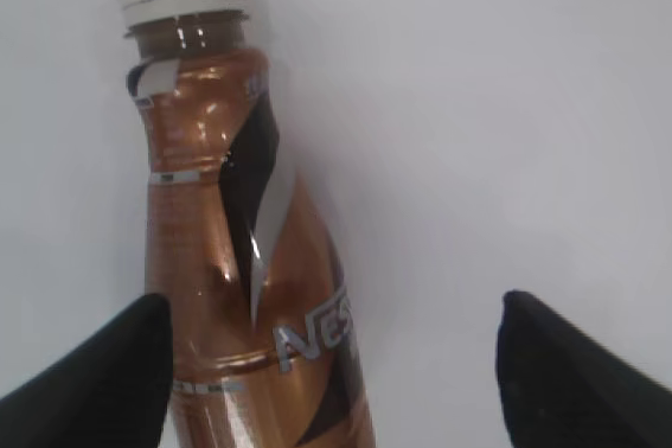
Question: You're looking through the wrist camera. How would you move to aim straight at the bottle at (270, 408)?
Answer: Left: 0.6 inches, then down: 1.4 inches

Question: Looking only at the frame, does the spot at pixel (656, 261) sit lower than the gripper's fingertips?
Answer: No

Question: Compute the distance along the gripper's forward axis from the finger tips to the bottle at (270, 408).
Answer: Approx. 0.7 inches

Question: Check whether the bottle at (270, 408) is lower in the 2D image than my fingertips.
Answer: Yes

